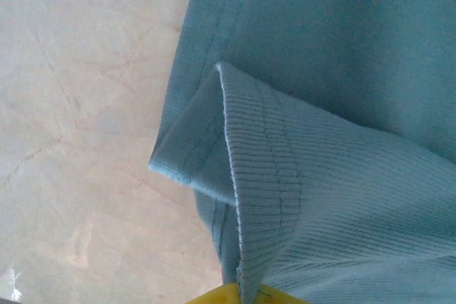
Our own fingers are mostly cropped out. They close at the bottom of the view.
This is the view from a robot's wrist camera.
how much further does the gripper need to advance to be level with the blue cloth near (327, 128)
Options: 2cm | 8cm | 14cm | 4cm
=> 4cm
Measure how far the blue cloth near (327, 128) sits above or below the gripper's centerline in the wrist view.
Options: down by 4cm | up by 4cm
=> up by 4cm
How much do the fingers need to go left or right to get in line with the blue cloth near (327, 128)?
Options: right by 3cm | left by 3cm
=> right by 3cm
